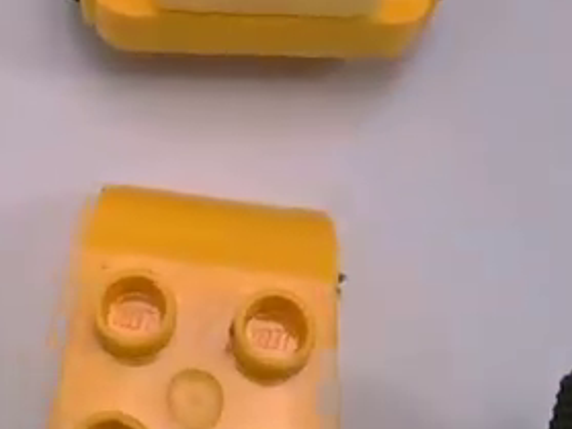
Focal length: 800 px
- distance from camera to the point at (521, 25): 149 mm
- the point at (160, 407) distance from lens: 90 mm
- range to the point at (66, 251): 117 mm
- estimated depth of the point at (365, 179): 131 mm
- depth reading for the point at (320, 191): 129 mm
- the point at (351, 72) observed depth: 139 mm
